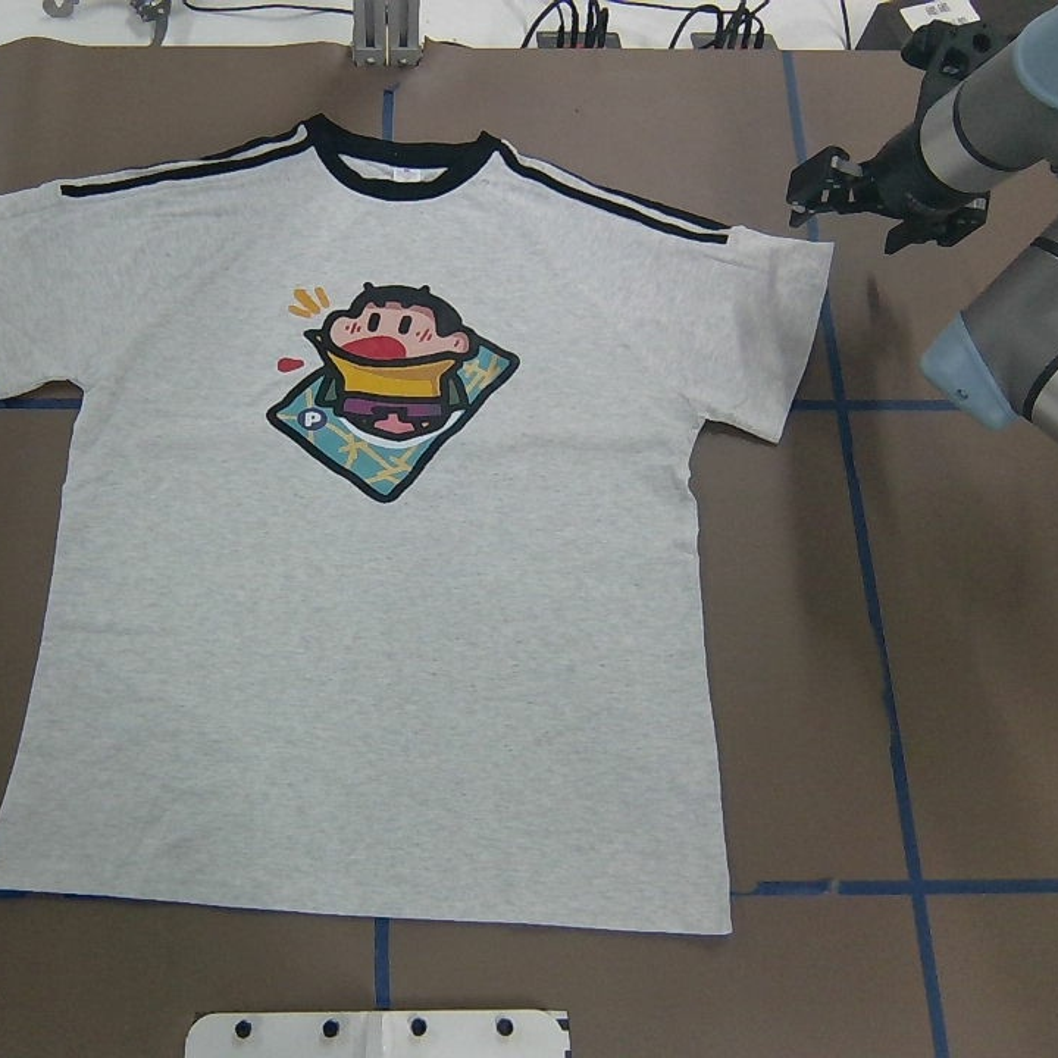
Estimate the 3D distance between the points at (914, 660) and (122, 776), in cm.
63.0
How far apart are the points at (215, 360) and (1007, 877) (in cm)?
75.4
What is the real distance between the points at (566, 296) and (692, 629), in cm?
32.5
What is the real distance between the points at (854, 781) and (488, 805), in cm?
28.3
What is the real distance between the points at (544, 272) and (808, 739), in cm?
46.5
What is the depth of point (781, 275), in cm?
94.3
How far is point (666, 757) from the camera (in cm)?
79.1
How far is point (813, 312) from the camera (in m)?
0.932
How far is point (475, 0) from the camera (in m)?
1.204
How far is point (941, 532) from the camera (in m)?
0.861
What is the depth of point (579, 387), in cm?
90.4
